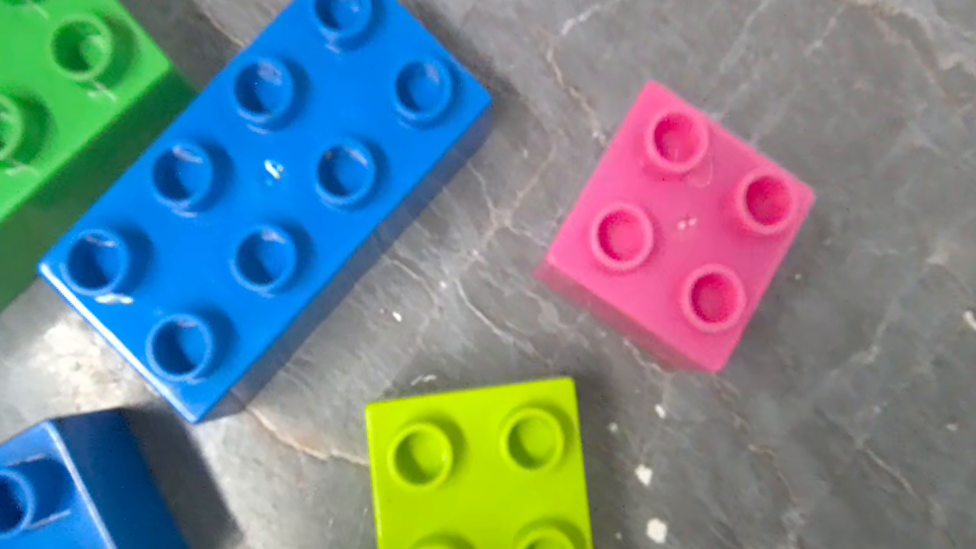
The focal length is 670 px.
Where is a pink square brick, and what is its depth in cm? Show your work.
Pixel: (682, 226)
Edges: (589, 179), (766, 288)
Size in the image = √((766 − 589)² + (288 − 179)²) = 208 px
Actual size ≈ 3.1 cm
Distance = focal length × actual size / size in the image = 670 × 3.1 / 208 = 10.0 cm
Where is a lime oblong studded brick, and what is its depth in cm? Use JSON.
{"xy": [479, 477], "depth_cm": 9.8}
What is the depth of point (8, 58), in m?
0.096
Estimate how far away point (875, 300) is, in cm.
12.4
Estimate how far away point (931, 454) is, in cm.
12.3
